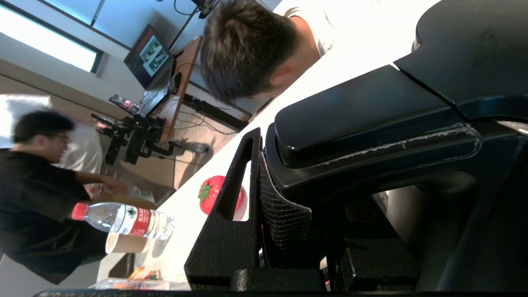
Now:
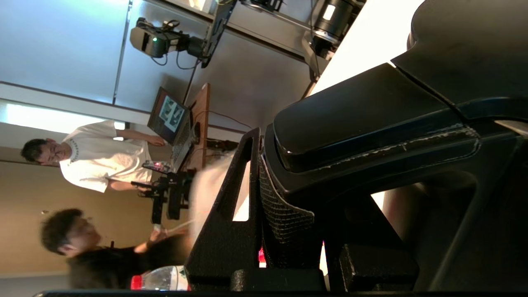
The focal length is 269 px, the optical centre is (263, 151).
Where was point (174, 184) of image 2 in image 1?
[139, 127]
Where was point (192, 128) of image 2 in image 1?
[171, 77]
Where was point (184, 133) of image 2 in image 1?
[162, 80]
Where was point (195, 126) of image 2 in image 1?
[176, 76]
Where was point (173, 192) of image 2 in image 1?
[136, 136]
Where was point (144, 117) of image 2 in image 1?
[122, 51]
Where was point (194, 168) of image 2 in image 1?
[164, 118]
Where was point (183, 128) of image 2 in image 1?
[162, 75]
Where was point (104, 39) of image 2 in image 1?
out of view
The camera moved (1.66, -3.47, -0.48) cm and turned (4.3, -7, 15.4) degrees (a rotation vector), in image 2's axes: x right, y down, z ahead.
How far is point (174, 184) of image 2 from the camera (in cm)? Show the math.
Match in image 1: (139, 127)
Lens distortion: small
Corrected for the turn = (139, 127) rotated by (-4.3, 7, -15.4) degrees = (177, 176)
Parallax in y = 176 - 184 = -8 px, too small to triangulate
Depth: about 114.6 cm
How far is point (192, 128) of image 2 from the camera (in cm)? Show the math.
Match in image 1: (171, 77)
Lens distortion: small
Corrected for the turn = (171, 77) rotated by (-4.3, 7, -15.4) degrees = (194, 122)
Parallax in y = 122 - 128 = -6 px, too small to triangulate
Depth: about 129.6 cm
